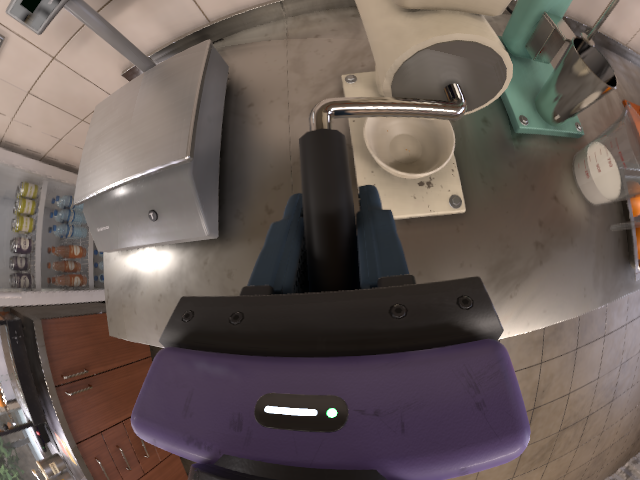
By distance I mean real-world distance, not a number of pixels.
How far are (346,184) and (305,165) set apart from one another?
21mm

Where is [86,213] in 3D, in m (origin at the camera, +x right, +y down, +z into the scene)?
(-0.440, -0.050, 0.341)

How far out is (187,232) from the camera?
0.33 m

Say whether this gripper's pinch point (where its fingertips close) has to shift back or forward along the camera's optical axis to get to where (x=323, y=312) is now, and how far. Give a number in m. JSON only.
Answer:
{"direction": "back", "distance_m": 0.089}

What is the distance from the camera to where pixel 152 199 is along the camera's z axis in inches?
12.25

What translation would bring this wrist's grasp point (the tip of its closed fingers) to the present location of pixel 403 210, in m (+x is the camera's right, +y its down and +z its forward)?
(0.095, -0.019, 0.157)

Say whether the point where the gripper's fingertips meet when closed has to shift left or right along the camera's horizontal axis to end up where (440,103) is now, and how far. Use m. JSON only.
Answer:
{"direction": "right", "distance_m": 0.058}

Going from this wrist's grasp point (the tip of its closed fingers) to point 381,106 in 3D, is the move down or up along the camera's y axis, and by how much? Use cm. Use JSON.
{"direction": "up", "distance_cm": 5.2}

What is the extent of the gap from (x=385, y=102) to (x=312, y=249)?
0.281 ft

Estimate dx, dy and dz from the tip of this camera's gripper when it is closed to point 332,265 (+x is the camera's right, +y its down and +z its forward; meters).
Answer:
(-0.004, 0.028, -0.049)

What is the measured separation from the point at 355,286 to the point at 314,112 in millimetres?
87

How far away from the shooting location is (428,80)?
125mm

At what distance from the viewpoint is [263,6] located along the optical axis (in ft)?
1.17

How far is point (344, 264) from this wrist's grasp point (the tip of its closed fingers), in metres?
0.06

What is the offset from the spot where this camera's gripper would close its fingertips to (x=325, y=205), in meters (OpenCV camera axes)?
(-0.007, 0.004, -0.046)

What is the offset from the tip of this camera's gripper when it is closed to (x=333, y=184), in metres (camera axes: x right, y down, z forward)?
(-0.004, -0.006, -0.044)

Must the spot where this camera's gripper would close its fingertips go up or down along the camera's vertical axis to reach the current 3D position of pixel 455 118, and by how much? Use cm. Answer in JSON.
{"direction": "up", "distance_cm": 5.3}

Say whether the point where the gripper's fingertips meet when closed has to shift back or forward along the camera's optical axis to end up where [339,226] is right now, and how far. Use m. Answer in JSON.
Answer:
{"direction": "back", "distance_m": 0.046}

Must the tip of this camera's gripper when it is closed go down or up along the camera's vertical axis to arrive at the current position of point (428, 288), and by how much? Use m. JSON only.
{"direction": "down", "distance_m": 0.031}

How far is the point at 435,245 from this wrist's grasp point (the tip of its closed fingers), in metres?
0.21
